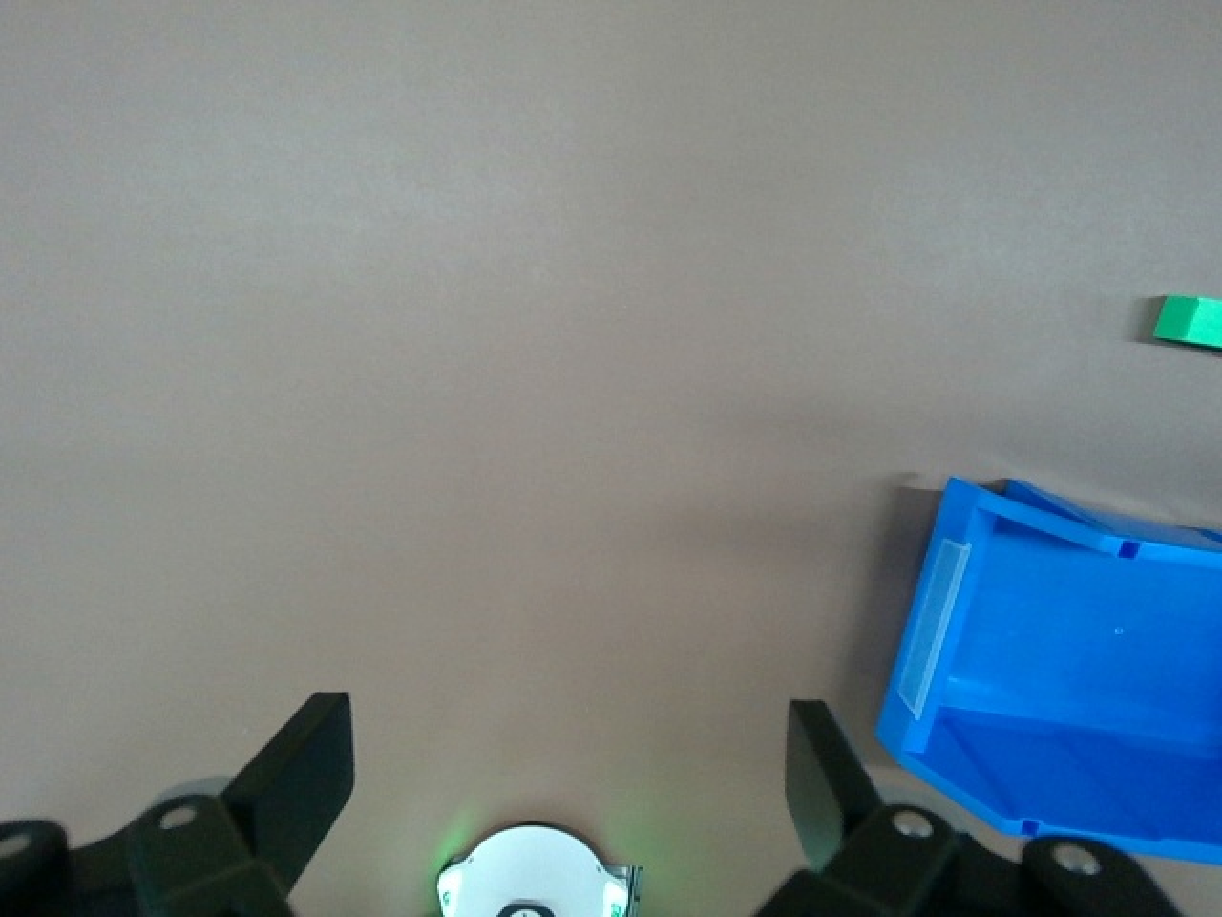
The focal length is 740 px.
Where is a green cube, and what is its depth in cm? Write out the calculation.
Location: (1186, 319)
Edges: (1186, 344), (1193, 297)
Size in pixels = √((1193 - 1186)² + (344 - 297)²) = 48 px
Actual size ≈ 3.7 cm
Distance from the camera = focal length × actual size / size in pixels = 740 × 3.7 / 48 = 57.0 cm
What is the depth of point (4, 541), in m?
0.650
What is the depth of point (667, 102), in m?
0.567
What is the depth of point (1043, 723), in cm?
67.4
